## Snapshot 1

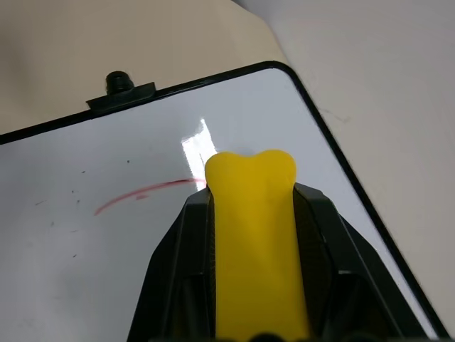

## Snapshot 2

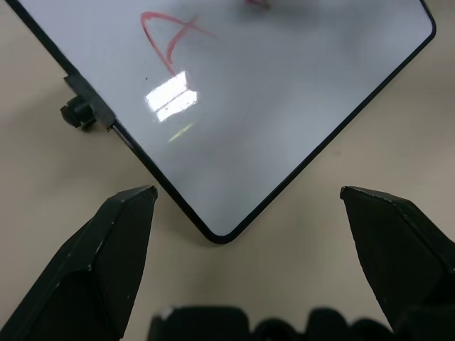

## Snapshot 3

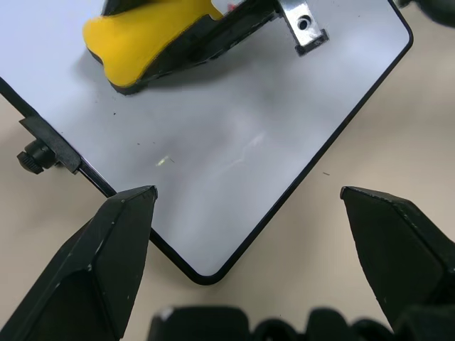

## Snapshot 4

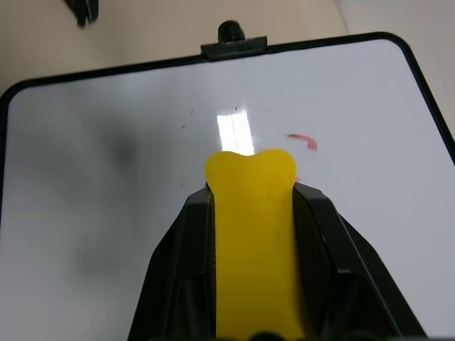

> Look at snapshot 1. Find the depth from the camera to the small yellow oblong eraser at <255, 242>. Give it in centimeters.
8.7 cm
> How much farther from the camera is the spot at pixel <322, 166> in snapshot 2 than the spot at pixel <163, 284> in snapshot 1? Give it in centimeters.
11.3 cm
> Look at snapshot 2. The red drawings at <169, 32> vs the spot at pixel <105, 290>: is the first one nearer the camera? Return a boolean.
false
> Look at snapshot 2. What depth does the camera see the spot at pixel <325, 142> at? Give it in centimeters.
18.0 cm
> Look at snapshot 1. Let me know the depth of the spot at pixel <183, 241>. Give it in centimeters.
6.8 cm
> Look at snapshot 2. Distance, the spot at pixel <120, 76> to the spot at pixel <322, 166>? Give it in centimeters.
12.6 cm
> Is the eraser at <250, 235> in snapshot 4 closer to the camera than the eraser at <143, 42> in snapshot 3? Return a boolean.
true
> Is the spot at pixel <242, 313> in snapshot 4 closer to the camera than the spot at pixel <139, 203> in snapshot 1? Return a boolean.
true
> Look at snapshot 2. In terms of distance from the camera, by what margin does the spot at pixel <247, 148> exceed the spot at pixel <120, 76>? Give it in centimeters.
2.2 cm
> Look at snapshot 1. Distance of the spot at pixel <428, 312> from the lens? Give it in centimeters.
9.2 cm
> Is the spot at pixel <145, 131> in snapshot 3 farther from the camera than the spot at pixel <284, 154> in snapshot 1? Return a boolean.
true
